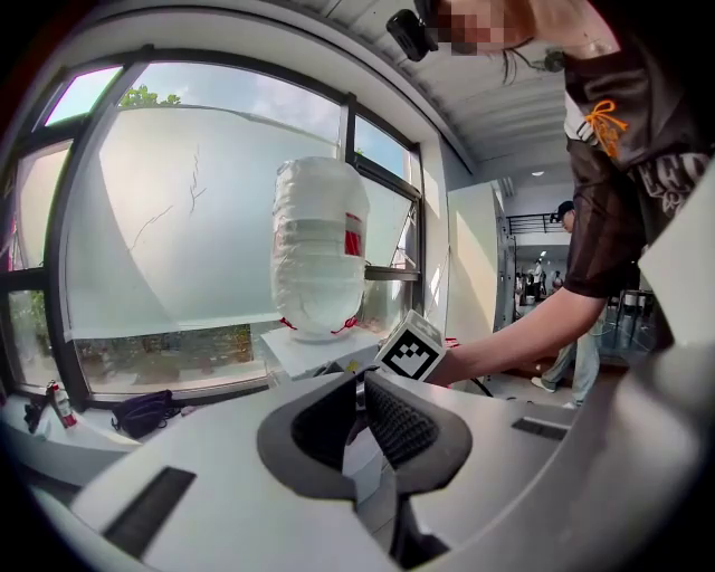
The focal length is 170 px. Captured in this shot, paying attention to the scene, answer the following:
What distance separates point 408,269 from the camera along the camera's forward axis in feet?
5.40

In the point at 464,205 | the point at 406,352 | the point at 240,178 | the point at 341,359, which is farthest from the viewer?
the point at 464,205

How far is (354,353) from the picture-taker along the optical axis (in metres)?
0.37

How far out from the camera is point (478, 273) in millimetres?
1206

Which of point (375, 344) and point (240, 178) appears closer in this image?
point (375, 344)

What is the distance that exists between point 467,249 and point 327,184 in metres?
1.34

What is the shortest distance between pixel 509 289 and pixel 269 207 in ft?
7.75

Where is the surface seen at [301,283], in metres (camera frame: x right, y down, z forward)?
(-0.127, -0.009, 0.351)

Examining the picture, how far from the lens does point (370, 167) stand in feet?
3.67

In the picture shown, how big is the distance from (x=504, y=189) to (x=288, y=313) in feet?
22.96

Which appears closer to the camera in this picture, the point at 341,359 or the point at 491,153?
the point at 341,359

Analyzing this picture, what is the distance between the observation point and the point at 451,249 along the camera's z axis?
1.38 m

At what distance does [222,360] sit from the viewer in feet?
2.44

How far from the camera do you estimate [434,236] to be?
4.936 ft

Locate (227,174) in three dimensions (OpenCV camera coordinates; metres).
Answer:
(-0.702, -0.596, 0.658)

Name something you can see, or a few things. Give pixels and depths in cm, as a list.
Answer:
- dispenser (317, 351): 36.9 cm

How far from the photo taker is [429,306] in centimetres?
157.5

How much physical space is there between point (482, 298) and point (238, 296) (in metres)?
1.66
